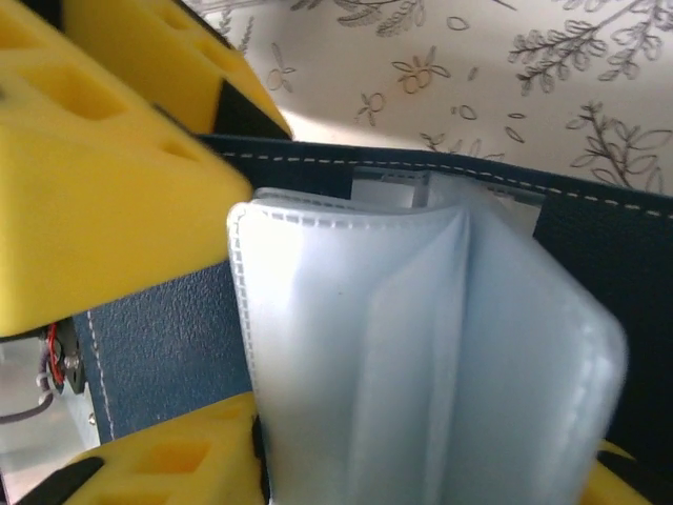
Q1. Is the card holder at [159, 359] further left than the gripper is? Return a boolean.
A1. True

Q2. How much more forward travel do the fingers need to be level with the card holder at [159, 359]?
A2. 0.3 in

